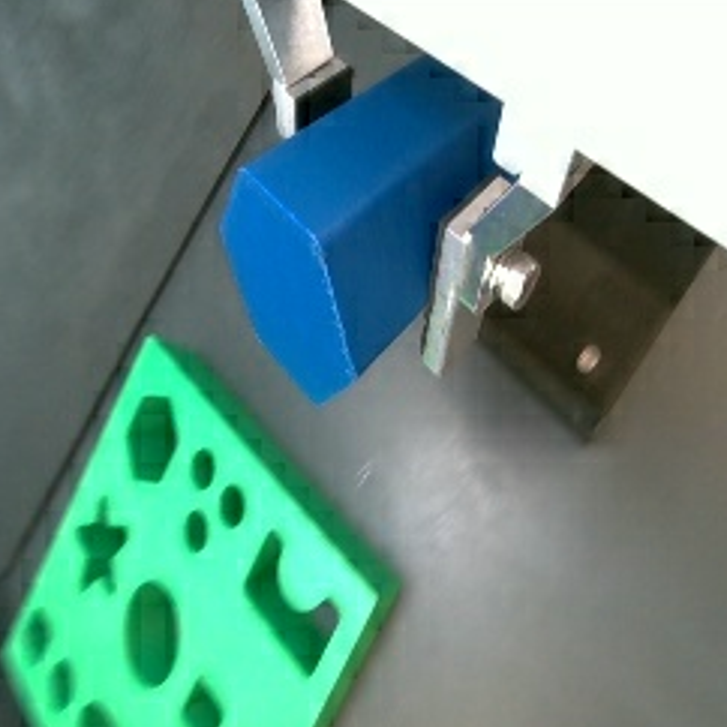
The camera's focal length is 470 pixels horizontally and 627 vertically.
Measure the straight-line distance from the spot at pixel (340, 259) to the spot at pixel (13, 533). (Unit: millimetres)

493

Which is the more faraway one, the spot at pixel (13, 533) or the spot at pixel (340, 259)?

spot at pixel (13, 533)

What's the as-the-crow-flies distance from the spot at pixel (422, 259) to the spot at pixel (506, 283), in millimetres?

26

dist the spot at pixel (521, 319) to the spot at pixel (374, 485), in millimetres?

128

Estimate how far from the lens the spot at pixel (521, 319) is. (Unit: millimetres)

301

Assess if the spot at pixel (500, 82) is at a larger distance from the camera than the spot at pixel (506, 283). Yes or no?

no

